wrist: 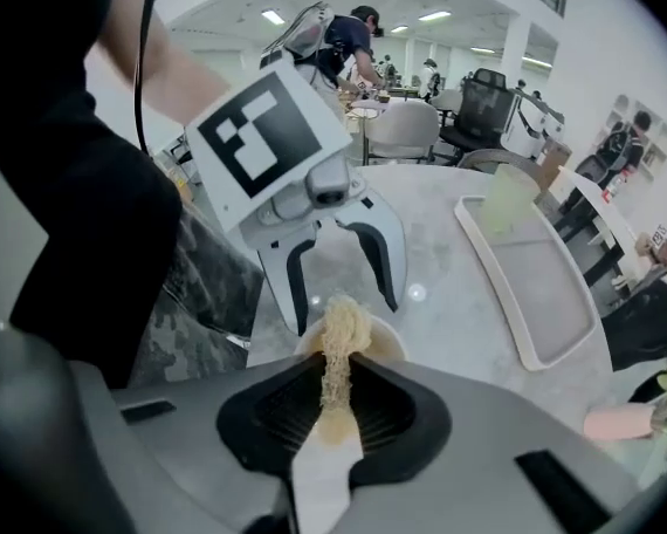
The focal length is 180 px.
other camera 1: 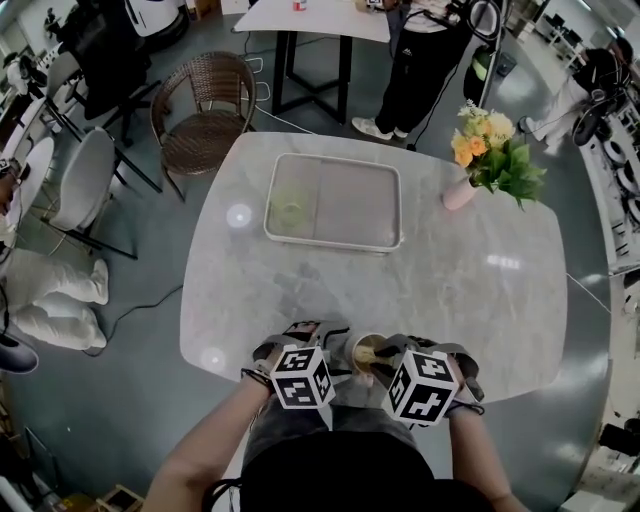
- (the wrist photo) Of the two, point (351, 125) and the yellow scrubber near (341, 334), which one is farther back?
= point (351, 125)
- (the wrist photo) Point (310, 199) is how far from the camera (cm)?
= 10.9
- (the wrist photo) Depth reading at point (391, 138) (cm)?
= 84.4
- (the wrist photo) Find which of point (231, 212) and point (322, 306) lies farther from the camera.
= point (322, 306)
